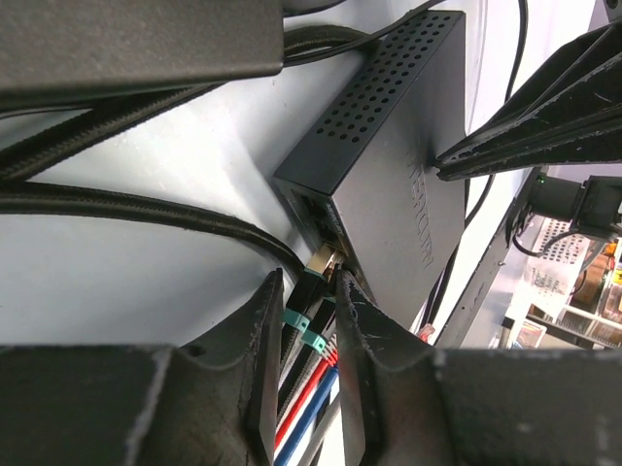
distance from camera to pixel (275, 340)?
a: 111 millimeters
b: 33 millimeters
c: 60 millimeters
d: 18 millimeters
a: 111 millimeters
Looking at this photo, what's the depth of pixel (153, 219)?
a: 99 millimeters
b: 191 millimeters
a: 99 millimeters
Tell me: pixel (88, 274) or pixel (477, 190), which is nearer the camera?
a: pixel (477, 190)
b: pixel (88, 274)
b: pixel (88, 274)
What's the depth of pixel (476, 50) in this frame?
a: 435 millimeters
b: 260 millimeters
b: 260 millimeters
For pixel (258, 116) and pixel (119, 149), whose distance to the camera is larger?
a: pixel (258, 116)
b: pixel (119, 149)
a: pixel (258, 116)
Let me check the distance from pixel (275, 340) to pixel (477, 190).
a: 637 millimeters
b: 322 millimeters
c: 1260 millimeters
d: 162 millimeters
b: 322 millimeters
